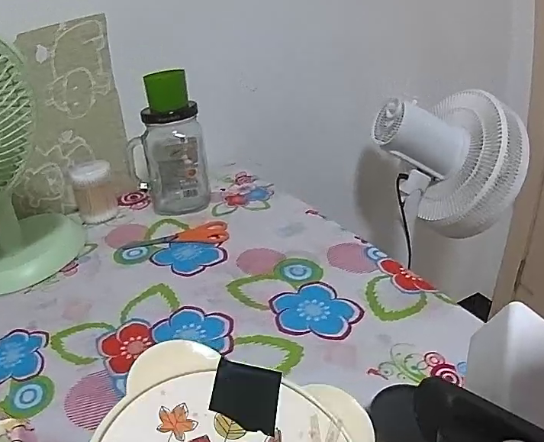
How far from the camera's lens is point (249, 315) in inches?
16.59

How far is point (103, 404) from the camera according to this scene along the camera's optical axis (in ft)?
1.082

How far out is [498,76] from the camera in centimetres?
109.5

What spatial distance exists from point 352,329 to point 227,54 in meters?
0.508

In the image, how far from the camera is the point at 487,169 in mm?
740

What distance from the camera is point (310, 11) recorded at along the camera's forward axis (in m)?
0.771

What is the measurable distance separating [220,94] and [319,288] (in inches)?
16.41

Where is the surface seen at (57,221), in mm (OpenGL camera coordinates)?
(-286, 10, -591)

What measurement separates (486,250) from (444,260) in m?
0.211

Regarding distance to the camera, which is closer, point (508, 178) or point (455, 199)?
point (508, 178)

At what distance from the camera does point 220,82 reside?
738 mm

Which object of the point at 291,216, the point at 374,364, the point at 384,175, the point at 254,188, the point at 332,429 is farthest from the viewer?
the point at 384,175

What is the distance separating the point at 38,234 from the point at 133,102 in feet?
0.802

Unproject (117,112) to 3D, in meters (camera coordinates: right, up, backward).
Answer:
(-0.221, 0.171, -0.665)

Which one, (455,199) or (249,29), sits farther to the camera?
(455,199)

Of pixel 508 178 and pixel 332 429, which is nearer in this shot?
pixel 332 429

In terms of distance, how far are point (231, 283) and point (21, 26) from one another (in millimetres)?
457

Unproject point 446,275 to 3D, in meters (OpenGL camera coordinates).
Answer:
(0.512, -0.136, -1.309)

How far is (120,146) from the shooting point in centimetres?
68.4

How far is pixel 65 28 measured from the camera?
57.7 cm

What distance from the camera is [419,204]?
2.816ft

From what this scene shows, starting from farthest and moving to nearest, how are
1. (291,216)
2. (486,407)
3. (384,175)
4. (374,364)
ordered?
(384,175), (291,216), (374,364), (486,407)

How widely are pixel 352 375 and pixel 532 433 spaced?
0.285 meters
